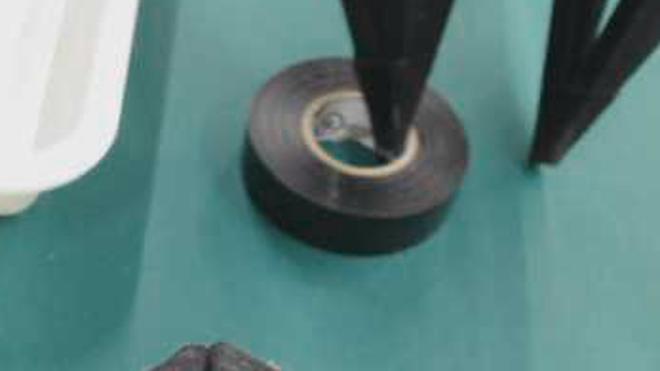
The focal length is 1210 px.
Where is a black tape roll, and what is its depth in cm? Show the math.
Pixel: (369, 204)
Edge pixels: (251, 123), (452, 197)
Apparent size = sqrt((452 - 251)**2 + (197 - 123)**2) = 214 px
Physical size ~ 5.1 cm
Distance from the camera = focal length * physical size / apparent size = 1210 * 5.1 / 214 = 28.8 cm
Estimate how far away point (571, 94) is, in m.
0.30
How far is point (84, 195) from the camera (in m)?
0.29
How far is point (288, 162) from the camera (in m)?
0.29
